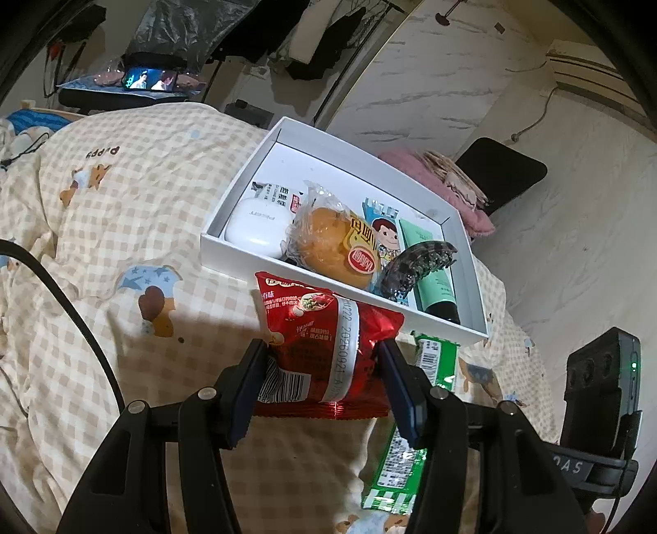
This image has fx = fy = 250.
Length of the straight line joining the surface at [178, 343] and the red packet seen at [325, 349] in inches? A string stretched from the surface at [178, 343] to the red packet seen at [325, 349] would measure 3.7 inches.
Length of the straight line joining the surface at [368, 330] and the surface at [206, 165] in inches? A string stretched from the surface at [368, 330] to the surface at [206, 165] would measure 8.0 inches.
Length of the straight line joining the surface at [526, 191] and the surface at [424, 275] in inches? A string stretched from the surface at [526, 191] to the surface at [424, 275] would measure 35.4 inches.
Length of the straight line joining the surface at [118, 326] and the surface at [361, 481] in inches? A string stretched from the surface at [118, 326] to the surface at [361, 481] would measure 7.0 inches.
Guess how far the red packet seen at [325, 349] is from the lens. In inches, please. The distance from the camera to the red packet seen at [325, 349] is 4.3 inches.
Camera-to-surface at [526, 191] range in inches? The depth at the surface at [526, 191] is 27.1 inches.
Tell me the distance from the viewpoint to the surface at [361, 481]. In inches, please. The surface at [361, 481] lies at roughly 5.0 inches from the camera.
